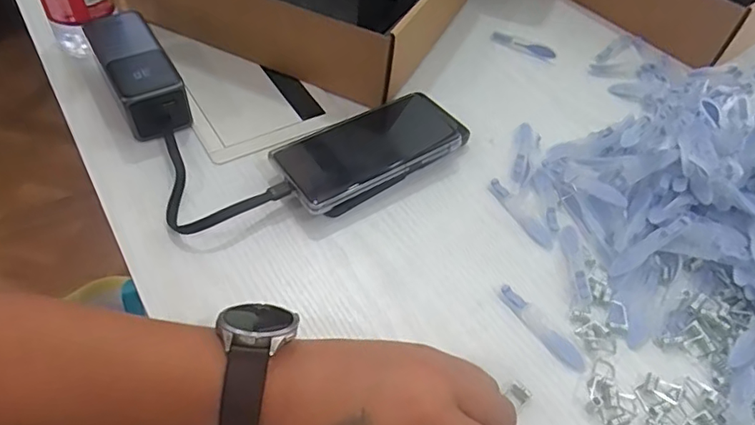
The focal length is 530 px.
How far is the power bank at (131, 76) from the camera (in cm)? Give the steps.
Opposite edges: (115, 13), (172, 131)
True size ≈ 12.2 cm
Size in pixels = √((172 − 115)² + (131 − 13)²) = 131 px
Distance from the camera = focal length × true size ÷ size in pixels = 530 × 12.2 ÷ 131 = 49.4 cm
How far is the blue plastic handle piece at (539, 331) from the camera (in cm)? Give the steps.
Opposite edges: (501, 286), (583, 371)
True size ≈ 8.6 cm
Size in pixels = √((583 − 501)² + (371 − 286)²) = 118 px
Distance from the camera = focal length × true size ÷ size in pixels = 530 × 8.6 ÷ 118 = 38.6 cm
